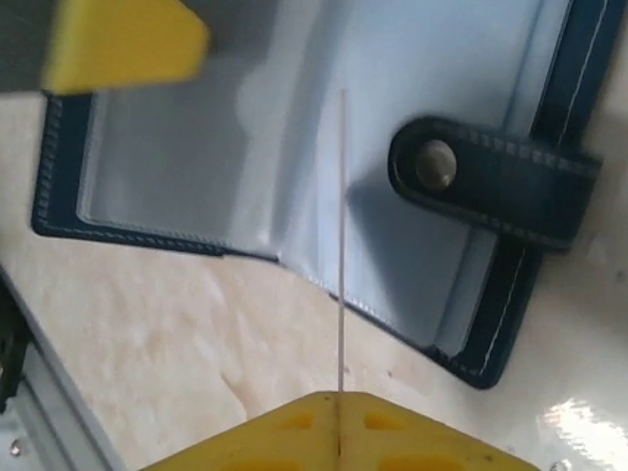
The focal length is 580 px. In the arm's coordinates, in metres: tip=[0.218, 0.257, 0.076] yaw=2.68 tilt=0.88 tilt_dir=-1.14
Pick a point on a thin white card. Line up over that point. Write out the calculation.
Thin white card: at (341, 242)
Where the gripper would land: (517, 359)
Offset right in the picture ≈ -0.051 m
Offset up in the picture ≈ 0.028 m
Picture right, in the arm's axes = (cos(yaw), sin(yaw)) = (cos(2.68), sin(2.68)) = (-0.895, 0.445)
Picture up, in the arm's axes = (-sin(yaw), cos(yaw)) = (-0.445, -0.895)
Move = offset right * picture right + offset up * picture up = -0.051 * (-0.895, 0.445) + 0.028 * (-0.445, -0.895) = (0.033, -0.048) m
Target = tip + move = (0.218, 0.257) + (0.033, -0.048) = (0.251, 0.209) m
Length of the move = sqrt(0.033^2 + (-0.048)^2) = 0.058 m
Lined up before moving (within 0.02 m)? 0.058 >= 0.02, so no
